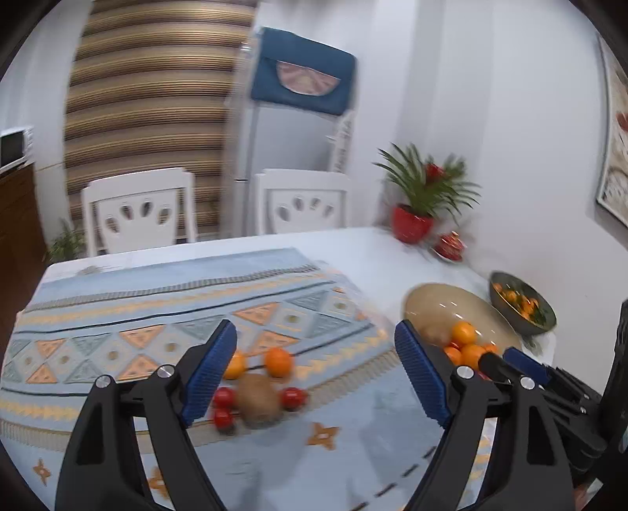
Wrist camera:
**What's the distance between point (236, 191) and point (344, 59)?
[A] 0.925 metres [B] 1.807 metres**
A

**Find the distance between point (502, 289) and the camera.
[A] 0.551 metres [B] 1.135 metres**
A

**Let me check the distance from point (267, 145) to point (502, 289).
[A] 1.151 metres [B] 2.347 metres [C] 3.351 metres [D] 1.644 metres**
A

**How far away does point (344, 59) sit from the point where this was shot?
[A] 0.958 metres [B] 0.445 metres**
A

